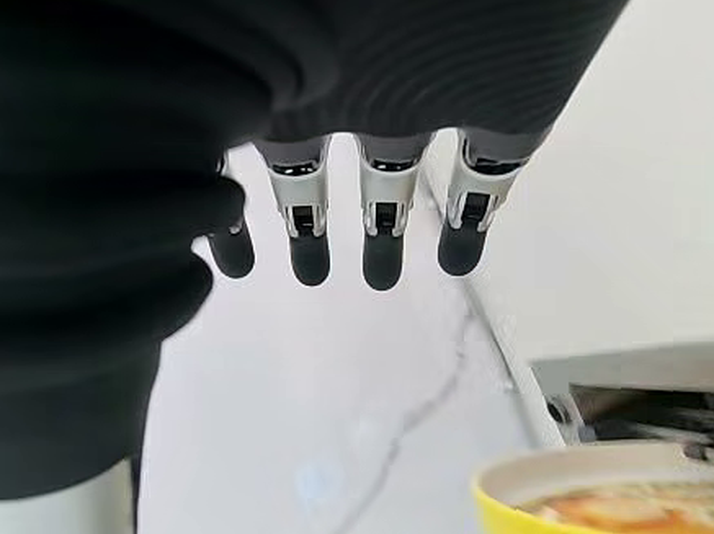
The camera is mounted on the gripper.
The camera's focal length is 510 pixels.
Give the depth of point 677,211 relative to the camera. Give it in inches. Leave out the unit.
10.6
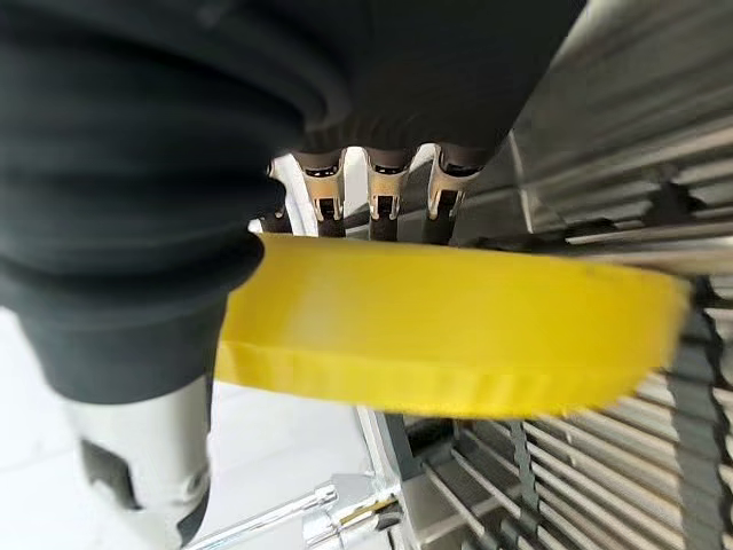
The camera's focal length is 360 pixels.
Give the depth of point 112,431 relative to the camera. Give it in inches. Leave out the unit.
2.4
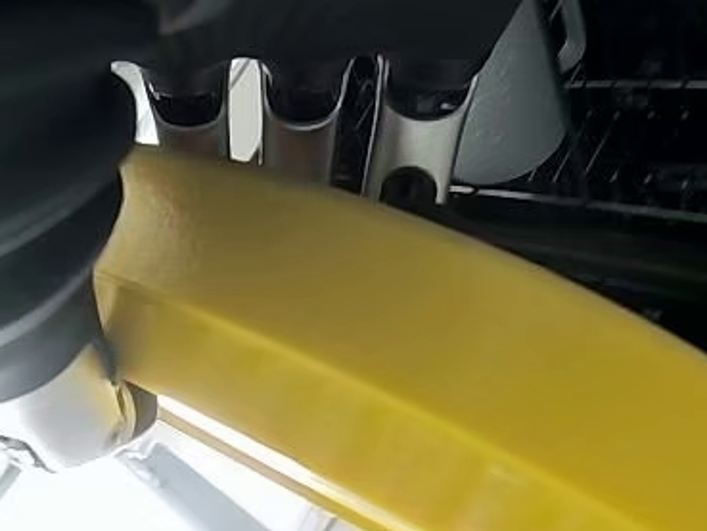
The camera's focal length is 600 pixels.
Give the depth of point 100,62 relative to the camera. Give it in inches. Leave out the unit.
2.2
